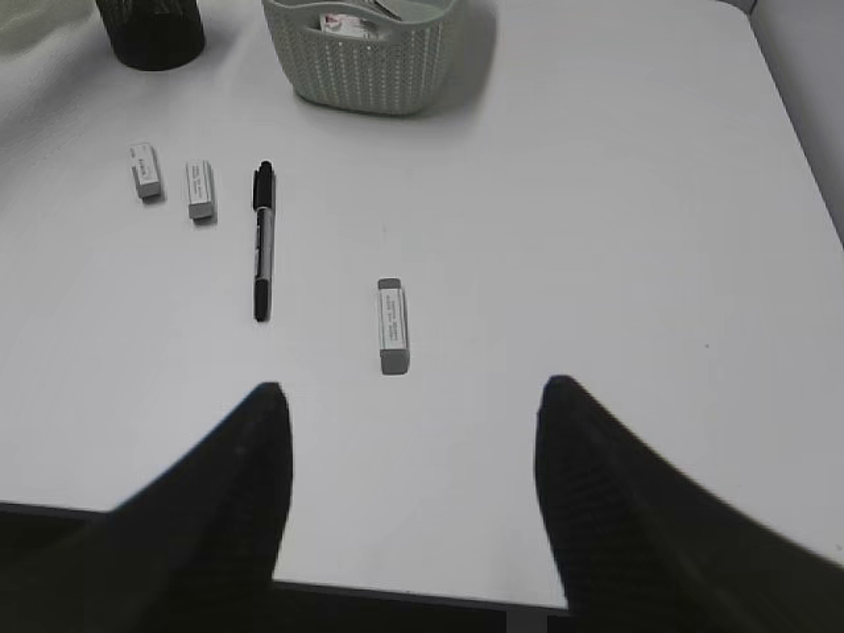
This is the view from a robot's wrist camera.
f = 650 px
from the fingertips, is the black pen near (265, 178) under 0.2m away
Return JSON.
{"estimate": false}

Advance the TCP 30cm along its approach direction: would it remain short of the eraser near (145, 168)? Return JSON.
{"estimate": true}

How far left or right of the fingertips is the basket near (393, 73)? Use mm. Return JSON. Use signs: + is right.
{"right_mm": -11}

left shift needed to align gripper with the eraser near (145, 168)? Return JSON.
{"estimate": true}

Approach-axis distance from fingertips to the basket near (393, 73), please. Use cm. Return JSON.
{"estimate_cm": 40.8}

